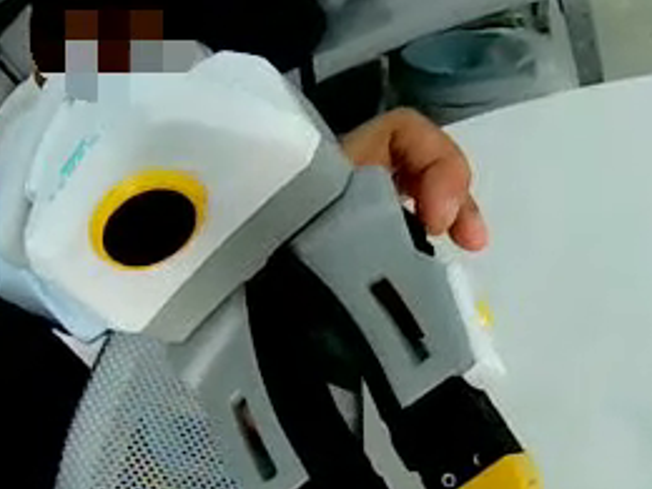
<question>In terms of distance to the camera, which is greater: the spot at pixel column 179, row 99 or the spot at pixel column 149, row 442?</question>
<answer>the spot at pixel column 149, row 442</answer>
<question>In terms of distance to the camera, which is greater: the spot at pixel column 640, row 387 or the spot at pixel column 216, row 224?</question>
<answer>the spot at pixel column 640, row 387</answer>
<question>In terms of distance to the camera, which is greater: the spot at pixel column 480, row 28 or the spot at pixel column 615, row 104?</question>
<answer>the spot at pixel column 480, row 28</answer>
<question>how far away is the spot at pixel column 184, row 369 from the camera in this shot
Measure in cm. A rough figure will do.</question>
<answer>16 cm</answer>
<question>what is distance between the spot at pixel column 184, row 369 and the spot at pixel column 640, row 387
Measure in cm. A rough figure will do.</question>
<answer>22 cm</answer>
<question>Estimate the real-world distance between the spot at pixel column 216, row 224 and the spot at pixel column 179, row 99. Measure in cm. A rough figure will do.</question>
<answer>4 cm</answer>
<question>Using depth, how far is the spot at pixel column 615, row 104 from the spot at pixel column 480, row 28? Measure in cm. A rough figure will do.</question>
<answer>113 cm</answer>
